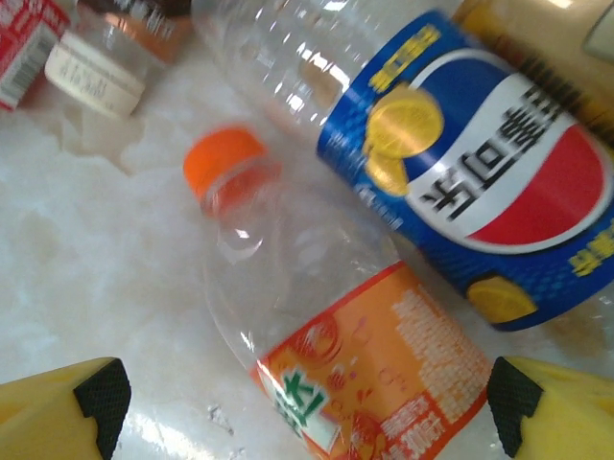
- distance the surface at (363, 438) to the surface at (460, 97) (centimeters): 8.4
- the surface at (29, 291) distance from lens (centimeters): 15.4
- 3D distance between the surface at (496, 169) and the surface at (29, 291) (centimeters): 17.7
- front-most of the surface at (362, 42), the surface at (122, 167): surface at (362, 42)
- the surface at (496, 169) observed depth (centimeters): 8.9
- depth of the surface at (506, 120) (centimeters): 8.9
